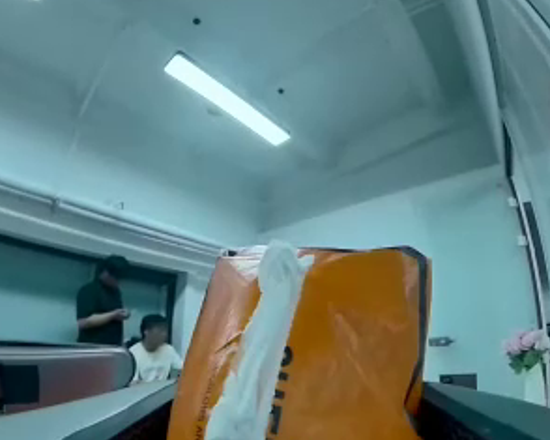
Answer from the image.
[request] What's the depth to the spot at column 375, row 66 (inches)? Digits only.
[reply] 99.9
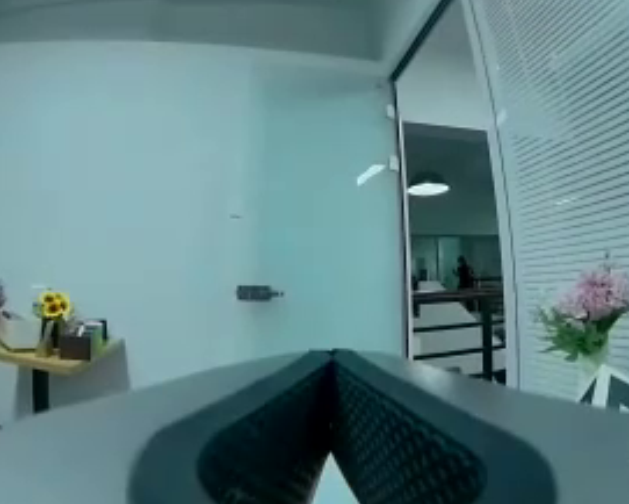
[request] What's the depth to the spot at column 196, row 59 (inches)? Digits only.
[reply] 75.1
